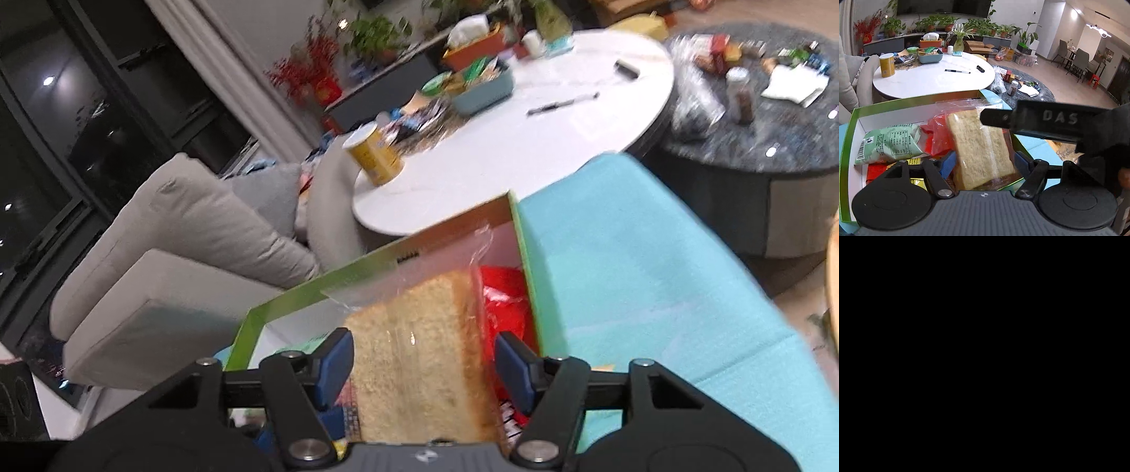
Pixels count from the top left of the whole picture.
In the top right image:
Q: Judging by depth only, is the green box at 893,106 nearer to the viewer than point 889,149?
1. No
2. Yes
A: 1. No
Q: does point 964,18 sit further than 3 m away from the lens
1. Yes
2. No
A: 2. No
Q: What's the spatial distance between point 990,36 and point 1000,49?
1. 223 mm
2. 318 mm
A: 2. 318 mm
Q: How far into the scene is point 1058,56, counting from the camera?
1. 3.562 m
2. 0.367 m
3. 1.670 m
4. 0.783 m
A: 1. 3.562 m
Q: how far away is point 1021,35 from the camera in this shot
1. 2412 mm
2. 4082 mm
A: 1. 2412 mm
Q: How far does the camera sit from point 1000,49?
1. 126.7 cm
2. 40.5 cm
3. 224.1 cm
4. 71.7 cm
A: 3. 224.1 cm
